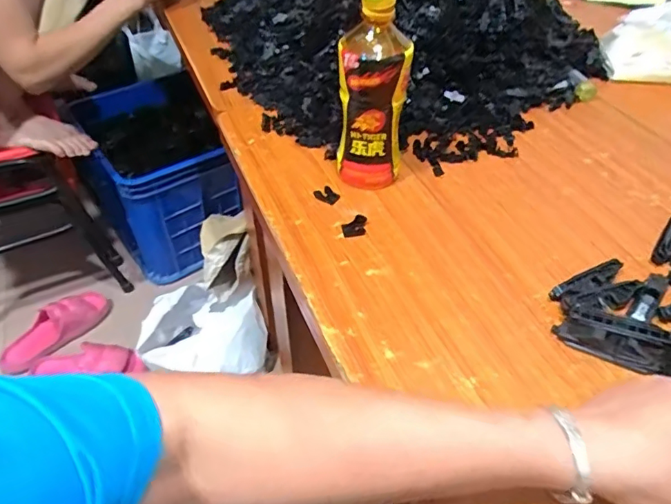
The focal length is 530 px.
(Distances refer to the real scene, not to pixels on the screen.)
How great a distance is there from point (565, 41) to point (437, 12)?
0.22m

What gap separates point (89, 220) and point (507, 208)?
1.08m

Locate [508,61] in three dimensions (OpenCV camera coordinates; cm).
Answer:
(22.7, -25.1, 69.3)

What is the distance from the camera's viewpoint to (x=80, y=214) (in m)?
1.27

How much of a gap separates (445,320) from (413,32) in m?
0.40

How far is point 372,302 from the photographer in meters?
0.47

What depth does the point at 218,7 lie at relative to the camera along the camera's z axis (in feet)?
3.02

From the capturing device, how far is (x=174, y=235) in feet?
4.02

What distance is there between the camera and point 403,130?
0.65 metres

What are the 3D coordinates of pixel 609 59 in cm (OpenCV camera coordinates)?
(39.5, -27.9, 76.2)

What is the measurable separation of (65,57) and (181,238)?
1.564 feet

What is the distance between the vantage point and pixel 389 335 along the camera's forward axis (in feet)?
1.45

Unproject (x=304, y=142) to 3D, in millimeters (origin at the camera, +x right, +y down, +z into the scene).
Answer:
(-38, -133, 641)

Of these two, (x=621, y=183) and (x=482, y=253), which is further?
(x=621, y=183)

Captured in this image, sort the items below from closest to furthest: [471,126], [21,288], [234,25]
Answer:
[471,126], [234,25], [21,288]

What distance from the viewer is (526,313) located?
1.511 feet

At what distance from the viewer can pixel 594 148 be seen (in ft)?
2.10

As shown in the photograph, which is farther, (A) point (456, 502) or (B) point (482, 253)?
(B) point (482, 253)

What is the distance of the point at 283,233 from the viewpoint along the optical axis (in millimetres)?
526

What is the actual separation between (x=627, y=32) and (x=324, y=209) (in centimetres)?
52.7

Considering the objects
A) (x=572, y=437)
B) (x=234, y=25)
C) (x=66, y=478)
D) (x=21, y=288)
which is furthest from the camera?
(x=21, y=288)

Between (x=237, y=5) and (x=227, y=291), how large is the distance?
525 mm

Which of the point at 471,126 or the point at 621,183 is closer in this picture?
the point at 621,183
